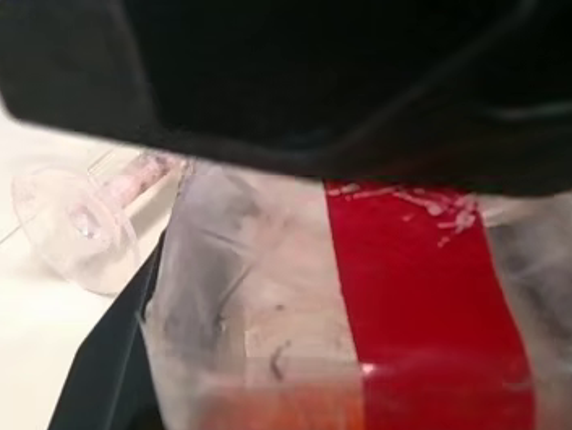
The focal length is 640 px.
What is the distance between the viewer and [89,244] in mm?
313

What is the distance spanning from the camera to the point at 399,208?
6.1 cm

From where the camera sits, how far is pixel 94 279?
29.7 cm

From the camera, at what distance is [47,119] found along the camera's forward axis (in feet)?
0.19

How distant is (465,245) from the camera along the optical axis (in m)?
0.06

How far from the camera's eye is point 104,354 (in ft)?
0.22
